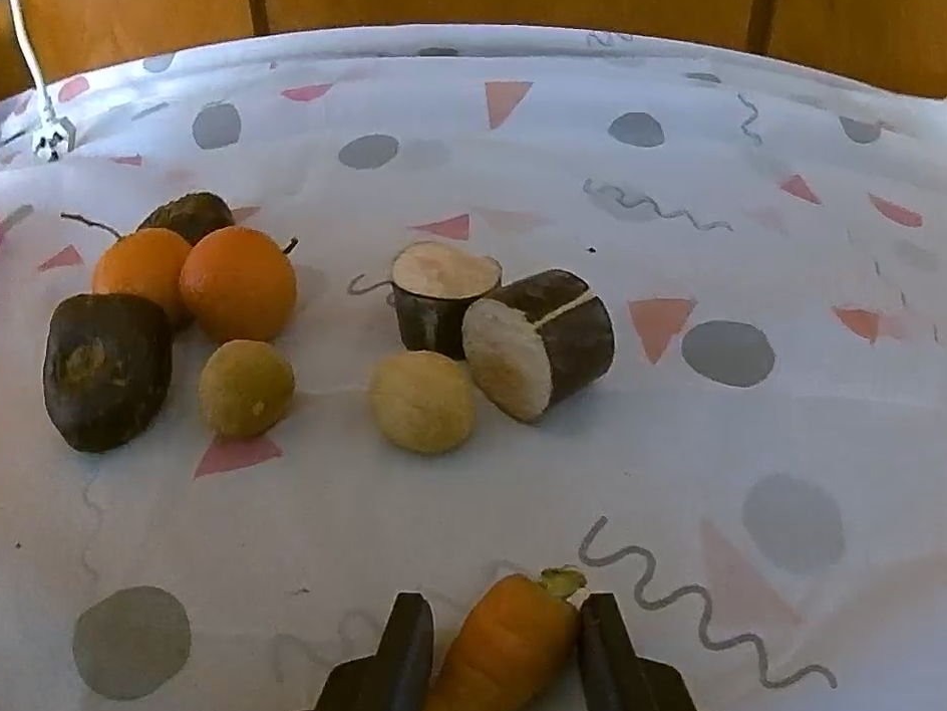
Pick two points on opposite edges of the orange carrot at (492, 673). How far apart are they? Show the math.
True size ≈ 2.0 cm
Endpoints: (447, 649), (536, 698)
Apparent size = √((536 − 447)² + (698 − 649)²) = 102 px
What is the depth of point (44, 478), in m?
0.148
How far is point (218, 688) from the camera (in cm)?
11.5
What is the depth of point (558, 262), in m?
0.222
